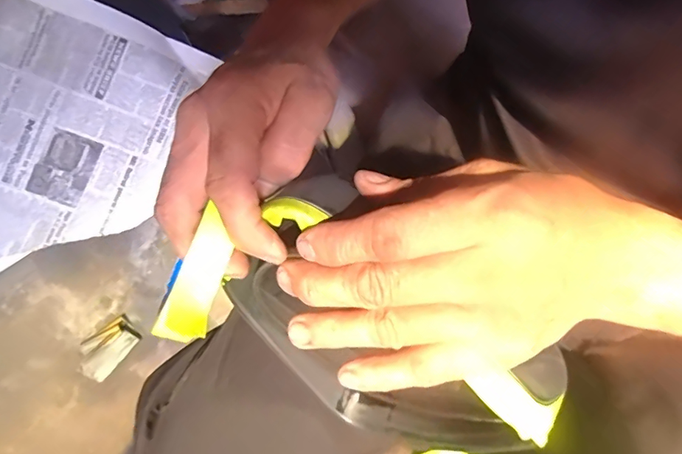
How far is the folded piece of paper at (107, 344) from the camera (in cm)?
72.1
